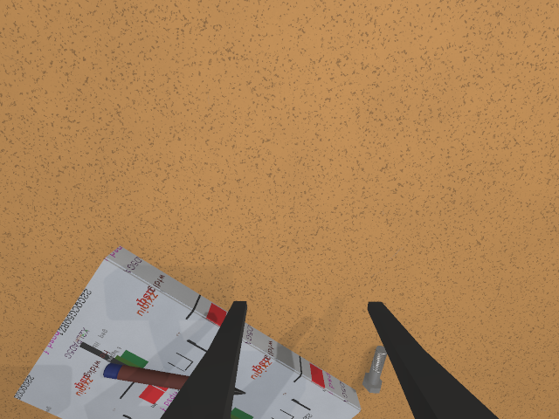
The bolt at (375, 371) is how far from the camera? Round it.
19 centimeters
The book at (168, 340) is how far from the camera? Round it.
17 centimeters
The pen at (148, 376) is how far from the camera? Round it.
17 centimeters
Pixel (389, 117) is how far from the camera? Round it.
14 centimeters
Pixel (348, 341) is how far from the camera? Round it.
19 centimeters
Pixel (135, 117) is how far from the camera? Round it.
14 centimeters
